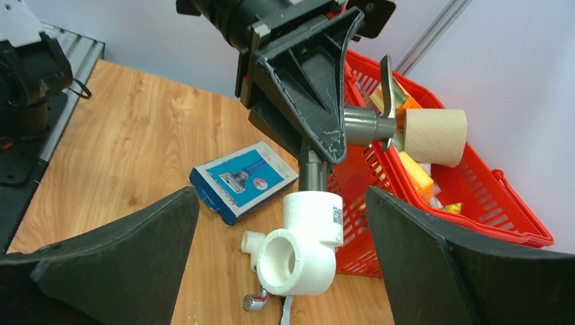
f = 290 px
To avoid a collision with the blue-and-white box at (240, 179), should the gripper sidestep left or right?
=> right
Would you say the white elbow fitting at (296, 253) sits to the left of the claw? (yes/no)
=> no
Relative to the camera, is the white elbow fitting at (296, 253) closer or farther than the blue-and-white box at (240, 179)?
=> closer
